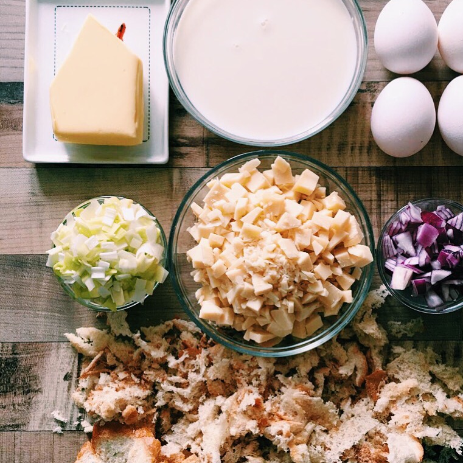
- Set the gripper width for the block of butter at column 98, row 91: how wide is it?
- 65 mm.
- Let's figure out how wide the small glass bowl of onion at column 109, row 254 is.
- 84 mm.
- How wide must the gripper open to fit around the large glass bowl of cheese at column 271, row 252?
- 144 mm.
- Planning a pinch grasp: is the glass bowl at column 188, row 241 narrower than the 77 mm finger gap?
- Nope.
